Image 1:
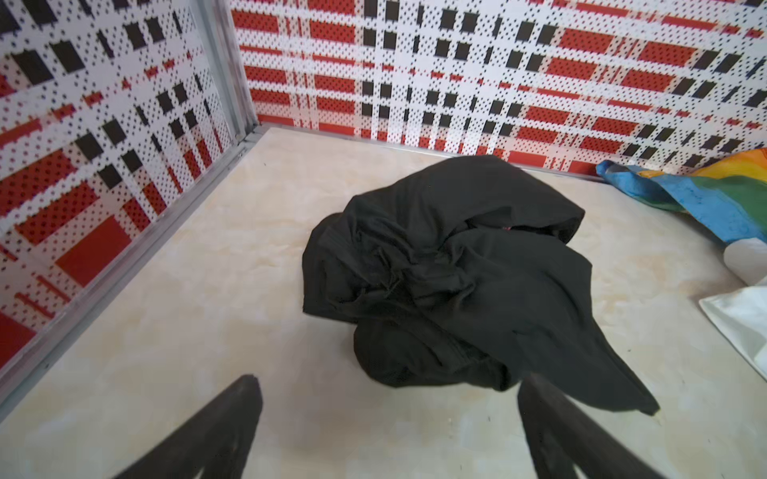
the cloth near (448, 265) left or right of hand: right
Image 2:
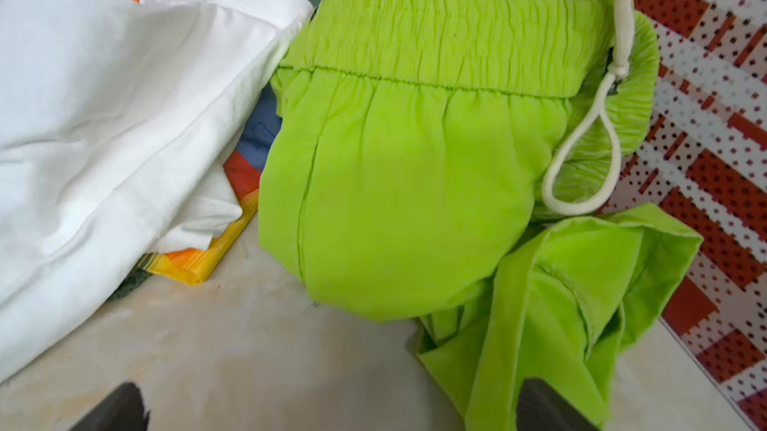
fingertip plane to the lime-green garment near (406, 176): 11 centimetres
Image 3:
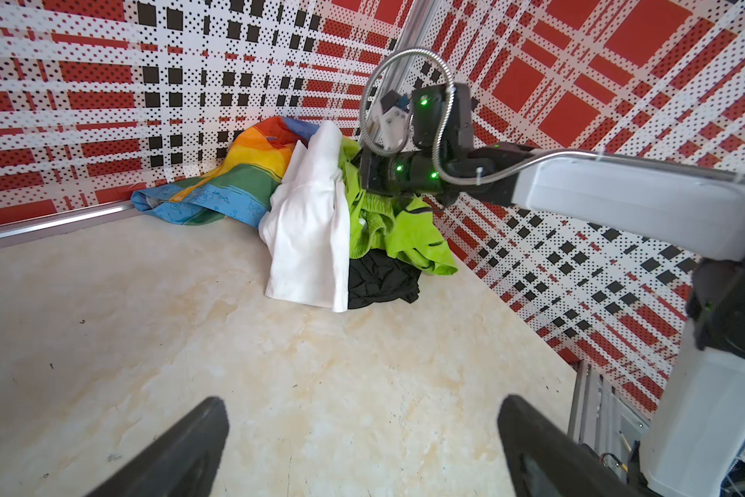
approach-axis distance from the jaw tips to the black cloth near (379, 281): 37 centimetres
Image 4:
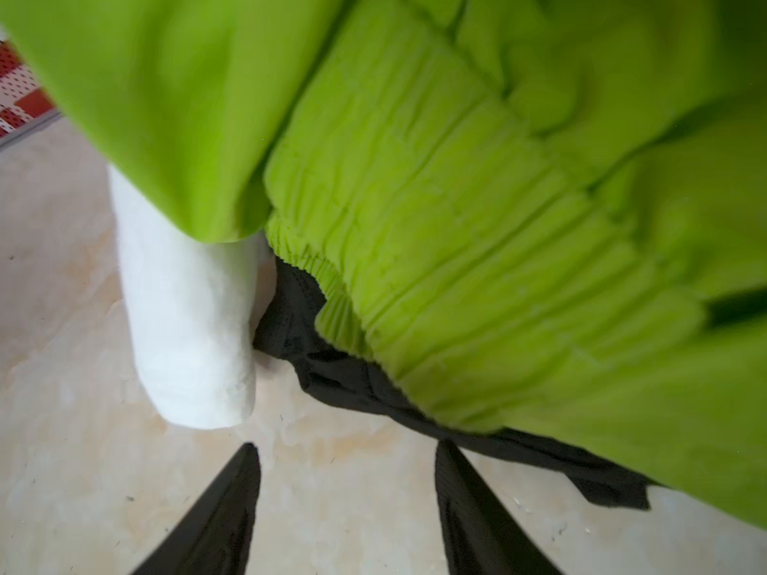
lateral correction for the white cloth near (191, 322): left
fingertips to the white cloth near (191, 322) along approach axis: 5 centimetres
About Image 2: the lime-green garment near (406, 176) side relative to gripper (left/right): right
